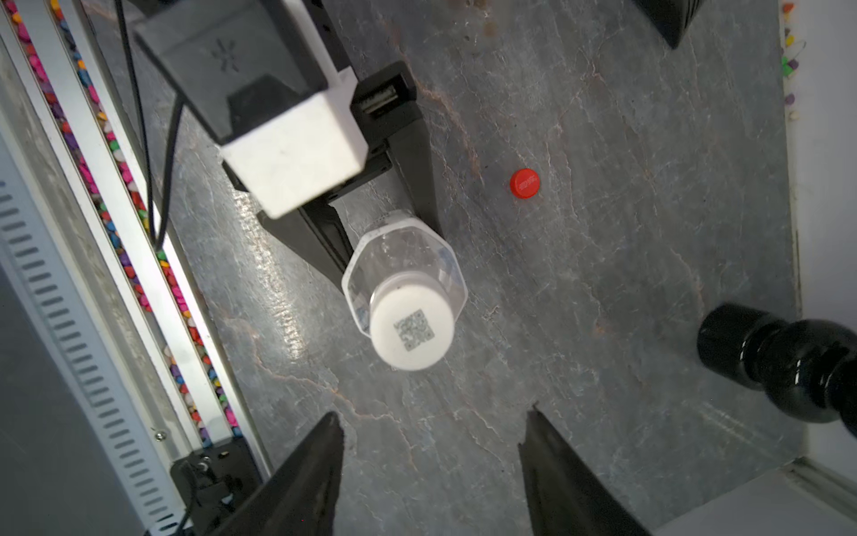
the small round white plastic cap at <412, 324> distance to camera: 10.3 cm
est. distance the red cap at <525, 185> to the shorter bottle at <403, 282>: 25.2 cm
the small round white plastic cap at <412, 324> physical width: 2.9 cm
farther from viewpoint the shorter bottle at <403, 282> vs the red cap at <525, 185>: the red cap
